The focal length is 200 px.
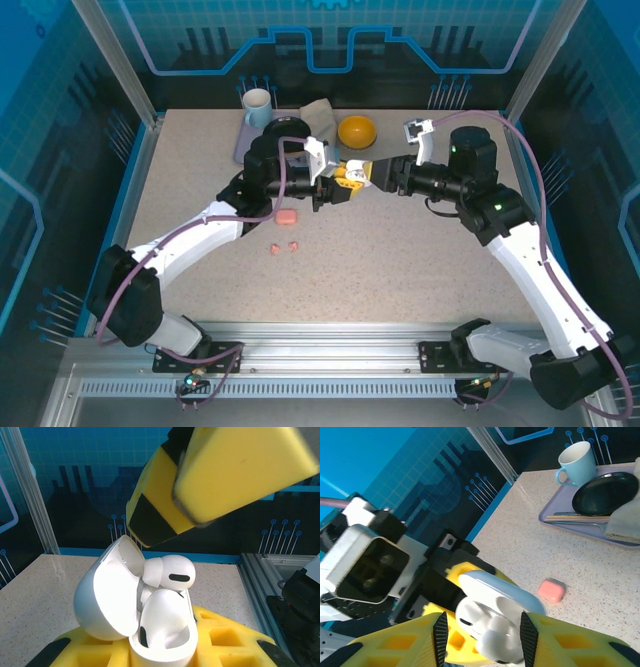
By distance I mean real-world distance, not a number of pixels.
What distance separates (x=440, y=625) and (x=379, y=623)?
0.83 m

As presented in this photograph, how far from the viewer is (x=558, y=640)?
69 mm

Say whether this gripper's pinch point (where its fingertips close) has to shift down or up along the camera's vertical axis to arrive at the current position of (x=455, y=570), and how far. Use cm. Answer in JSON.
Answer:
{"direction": "up", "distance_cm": 1.9}

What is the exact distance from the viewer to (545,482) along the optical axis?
717mm

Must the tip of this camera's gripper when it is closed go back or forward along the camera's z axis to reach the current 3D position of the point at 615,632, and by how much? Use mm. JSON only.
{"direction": "forward", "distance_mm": 255}

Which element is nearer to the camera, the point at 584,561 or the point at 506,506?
the point at 584,561

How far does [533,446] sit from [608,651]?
0.78 metres

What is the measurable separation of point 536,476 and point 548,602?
0.53 meters

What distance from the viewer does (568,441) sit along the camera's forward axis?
1.954 ft

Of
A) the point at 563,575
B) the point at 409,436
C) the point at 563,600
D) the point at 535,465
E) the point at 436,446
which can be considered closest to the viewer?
the point at 563,600

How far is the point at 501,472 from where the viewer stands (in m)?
0.89

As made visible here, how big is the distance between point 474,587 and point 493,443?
32.89 inches

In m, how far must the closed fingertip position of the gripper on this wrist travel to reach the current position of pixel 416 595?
0.09

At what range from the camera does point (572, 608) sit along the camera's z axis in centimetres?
41.8

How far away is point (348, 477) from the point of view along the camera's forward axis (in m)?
0.61

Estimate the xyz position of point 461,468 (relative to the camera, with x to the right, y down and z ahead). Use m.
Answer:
(-0.079, -0.328, 0.797)

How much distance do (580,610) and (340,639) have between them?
50.5cm

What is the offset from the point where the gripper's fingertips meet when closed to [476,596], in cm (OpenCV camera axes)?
(-0.4, -0.6, 2.4)

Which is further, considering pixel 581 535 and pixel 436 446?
pixel 436 446

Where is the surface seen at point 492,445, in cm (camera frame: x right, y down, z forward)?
(5.0, -43.1, 81.6)

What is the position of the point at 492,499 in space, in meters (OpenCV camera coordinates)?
(0.054, -0.229, 0.912)

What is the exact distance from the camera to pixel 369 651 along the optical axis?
58mm

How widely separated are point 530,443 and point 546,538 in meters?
0.37

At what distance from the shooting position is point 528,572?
54.6 centimetres

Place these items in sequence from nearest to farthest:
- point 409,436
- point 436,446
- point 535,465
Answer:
point 409,436 → point 436,446 → point 535,465

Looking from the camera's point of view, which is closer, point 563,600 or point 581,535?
point 563,600

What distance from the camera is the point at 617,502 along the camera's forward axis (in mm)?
466
